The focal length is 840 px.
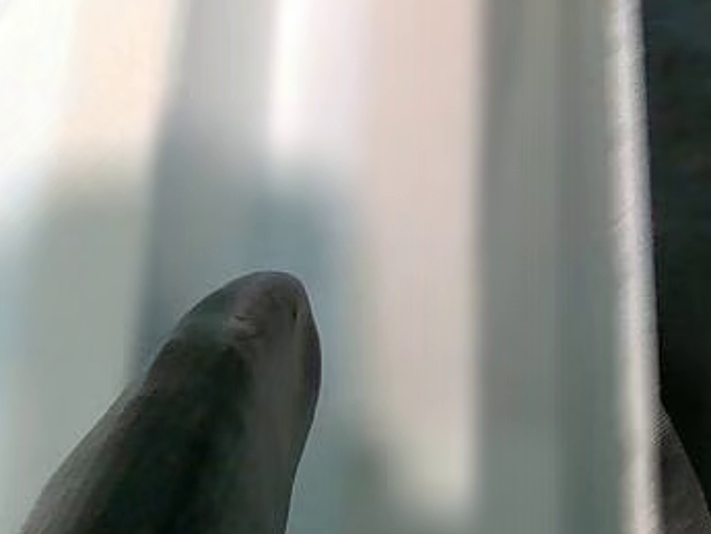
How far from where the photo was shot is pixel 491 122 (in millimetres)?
157

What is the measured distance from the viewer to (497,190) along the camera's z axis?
0.152 metres

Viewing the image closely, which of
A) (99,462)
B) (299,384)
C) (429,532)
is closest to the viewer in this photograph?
(99,462)

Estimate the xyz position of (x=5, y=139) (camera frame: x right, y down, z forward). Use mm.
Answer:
(-79, -29, 191)

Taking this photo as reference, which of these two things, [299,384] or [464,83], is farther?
[464,83]

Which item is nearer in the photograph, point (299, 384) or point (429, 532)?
point (299, 384)

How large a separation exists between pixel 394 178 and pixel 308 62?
0.033 m

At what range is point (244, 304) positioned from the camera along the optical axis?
0.296 feet

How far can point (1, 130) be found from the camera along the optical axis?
191 mm

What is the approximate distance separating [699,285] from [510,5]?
97 millimetres

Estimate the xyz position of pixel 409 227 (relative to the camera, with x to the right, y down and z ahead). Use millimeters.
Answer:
(10, -7, 155)

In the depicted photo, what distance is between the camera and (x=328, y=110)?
0.167m

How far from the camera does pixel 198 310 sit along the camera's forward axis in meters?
0.089

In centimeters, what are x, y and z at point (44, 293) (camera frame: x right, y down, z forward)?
(-6.4, 0.5, 17.6)

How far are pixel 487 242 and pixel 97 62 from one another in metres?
0.098

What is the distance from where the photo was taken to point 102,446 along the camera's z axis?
0.227 ft

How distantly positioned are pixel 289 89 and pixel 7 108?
7.0cm

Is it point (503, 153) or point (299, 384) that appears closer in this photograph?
point (299, 384)

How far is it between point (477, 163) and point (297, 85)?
4.1 centimetres

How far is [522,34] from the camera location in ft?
0.525

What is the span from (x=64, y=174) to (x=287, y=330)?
10.9 centimetres

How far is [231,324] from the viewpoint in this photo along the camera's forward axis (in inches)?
3.29

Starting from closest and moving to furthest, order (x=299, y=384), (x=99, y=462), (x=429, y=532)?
(x=99, y=462), (x=299, y=384), (x=429, y=532)
